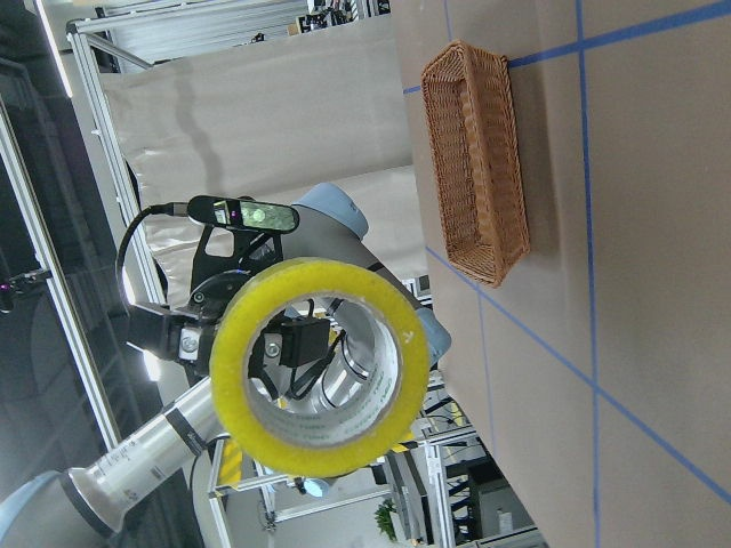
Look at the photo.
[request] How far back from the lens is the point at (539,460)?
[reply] 898 mm
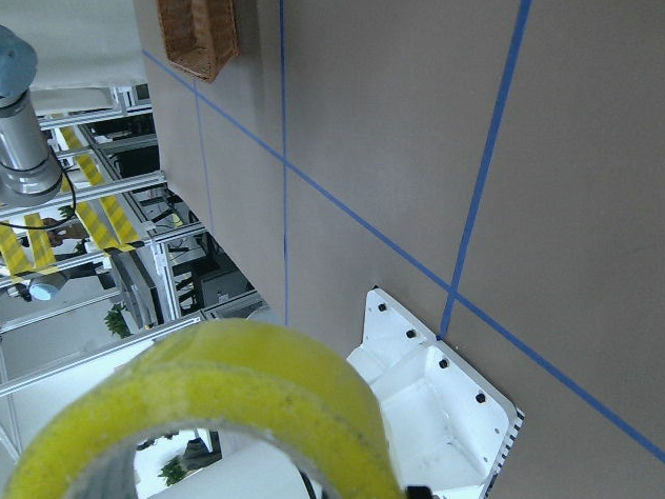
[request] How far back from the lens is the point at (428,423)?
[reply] 640 mm
